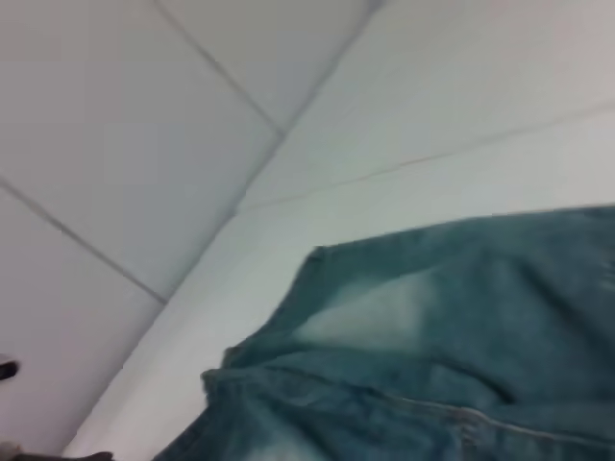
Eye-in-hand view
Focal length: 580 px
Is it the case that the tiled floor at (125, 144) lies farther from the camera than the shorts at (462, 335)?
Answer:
yes
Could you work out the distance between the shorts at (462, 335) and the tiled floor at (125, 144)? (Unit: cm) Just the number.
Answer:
72.0
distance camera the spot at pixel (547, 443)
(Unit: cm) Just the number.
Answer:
29.6
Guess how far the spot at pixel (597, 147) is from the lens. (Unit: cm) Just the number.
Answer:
44.8
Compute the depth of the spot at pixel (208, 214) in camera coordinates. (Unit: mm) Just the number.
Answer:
1028
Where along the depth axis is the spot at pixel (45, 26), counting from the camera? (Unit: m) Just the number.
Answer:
0.890
